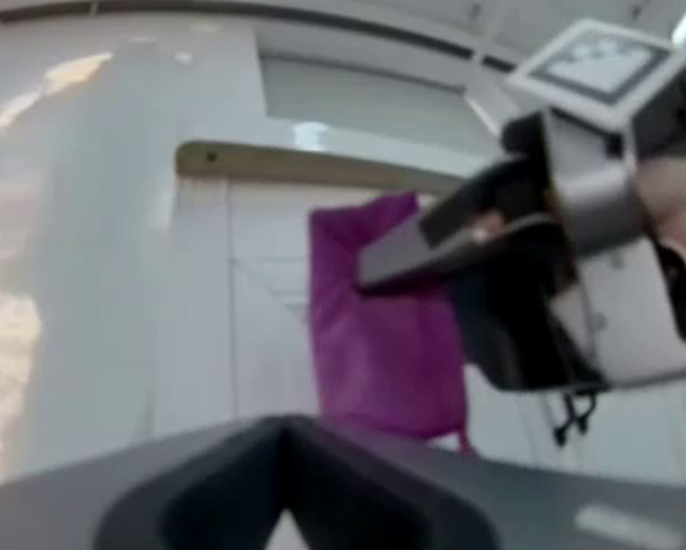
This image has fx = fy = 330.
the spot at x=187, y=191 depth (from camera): 0.267m
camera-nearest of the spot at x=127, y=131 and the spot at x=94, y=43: the spot at x=127, y=131
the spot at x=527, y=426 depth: 0.272m
